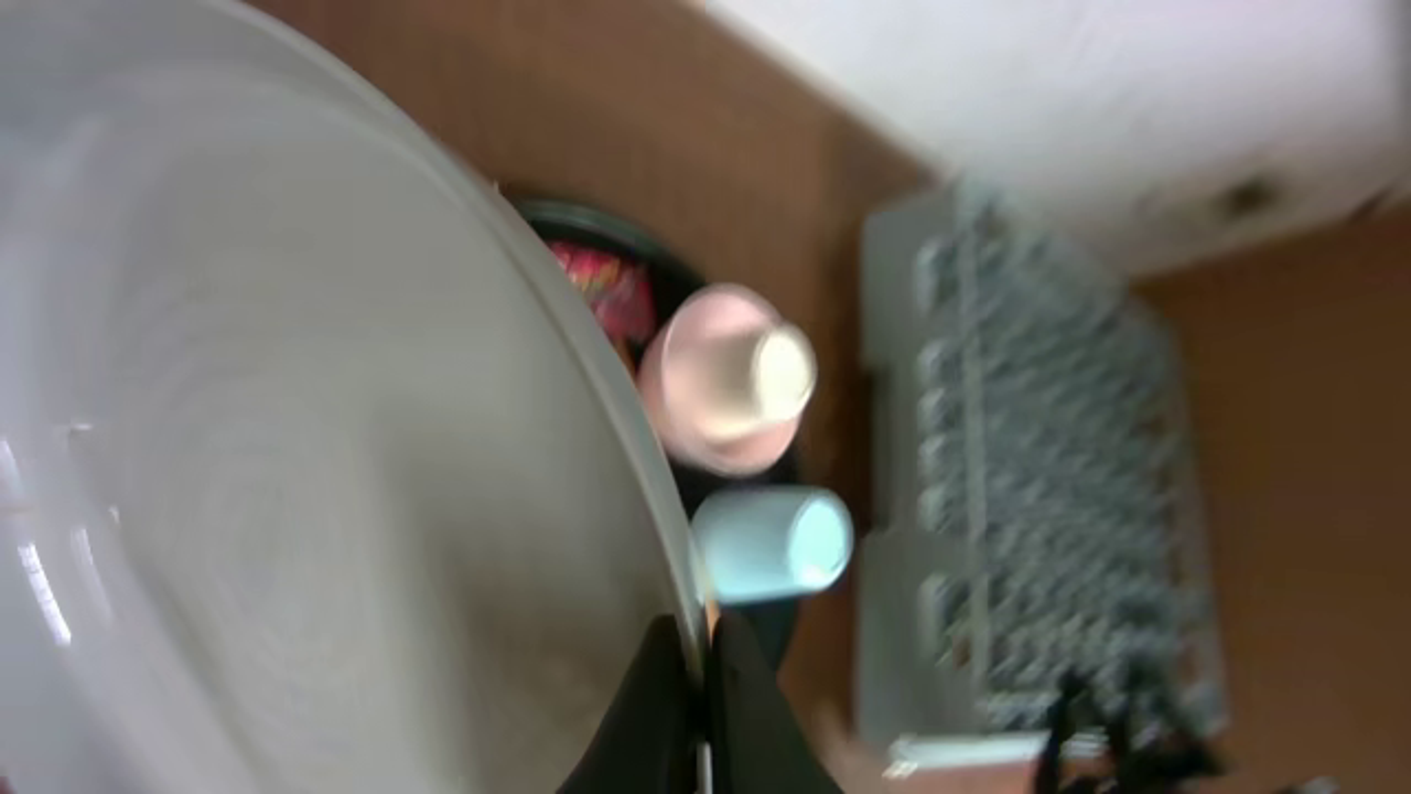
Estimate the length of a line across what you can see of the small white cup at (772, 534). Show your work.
Actual size ≈ 6.6 cm
Opposite edges: (767, 488), (780, 595)
Size in the image = √((780 − 767)² + (595 − 488)²) = 108 px
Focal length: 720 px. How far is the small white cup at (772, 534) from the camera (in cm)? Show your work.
Distance = focal length × actual size / size in the image = 720 × 6.6 / 108 = 44.0 cm
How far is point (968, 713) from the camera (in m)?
0.49
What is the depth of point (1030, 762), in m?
0.68
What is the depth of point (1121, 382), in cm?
78.4
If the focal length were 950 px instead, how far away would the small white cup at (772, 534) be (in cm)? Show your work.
Distance = focal length × actual size / size in the image = 950 × 6.6 / 108 = 58.1 cm
